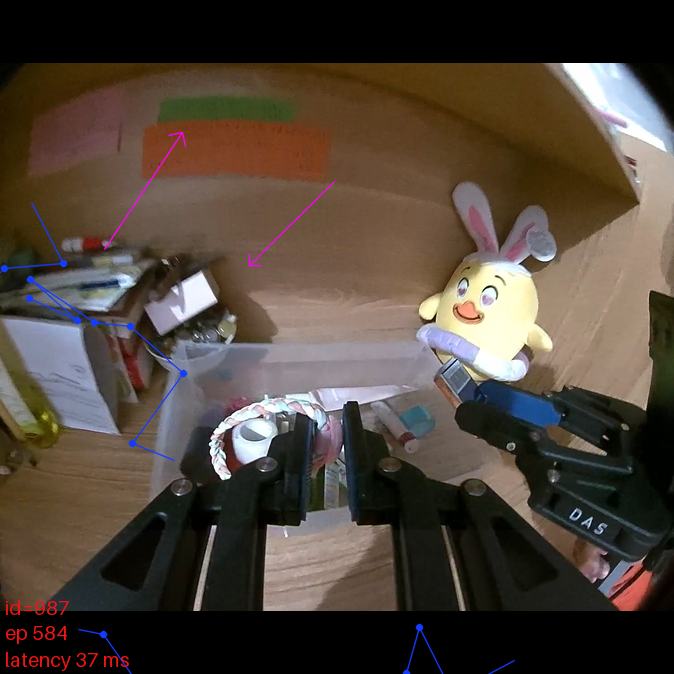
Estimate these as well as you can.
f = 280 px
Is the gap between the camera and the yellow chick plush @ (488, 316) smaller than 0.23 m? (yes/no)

No

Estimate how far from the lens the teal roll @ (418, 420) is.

0.261 m

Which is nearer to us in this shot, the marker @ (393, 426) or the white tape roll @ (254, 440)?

The white tape roll

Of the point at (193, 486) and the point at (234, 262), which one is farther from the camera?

The point at (234, 262)

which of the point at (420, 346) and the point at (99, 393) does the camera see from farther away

The point at (420, 346)

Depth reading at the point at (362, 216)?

0.319 m

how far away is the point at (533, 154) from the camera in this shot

0.274 m

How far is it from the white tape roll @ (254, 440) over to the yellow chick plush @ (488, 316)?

0.295 m

